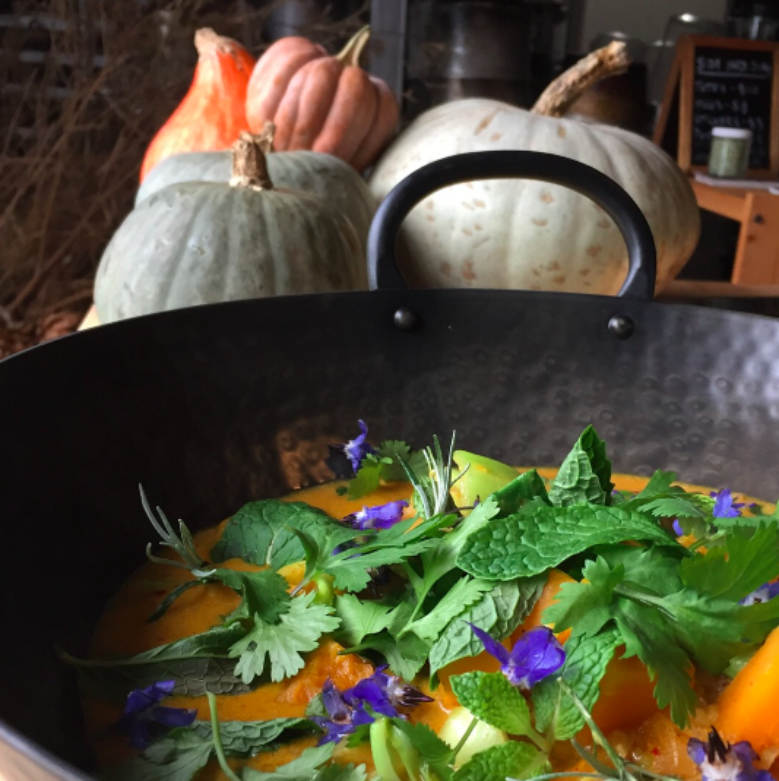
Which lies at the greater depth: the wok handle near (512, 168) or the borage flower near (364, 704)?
The wok handle.
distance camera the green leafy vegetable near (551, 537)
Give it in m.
Approx. 0.378m.
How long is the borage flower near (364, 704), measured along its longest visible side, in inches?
Approx. 1.2in.
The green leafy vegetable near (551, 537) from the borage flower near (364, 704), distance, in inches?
Approx. 2.8in.
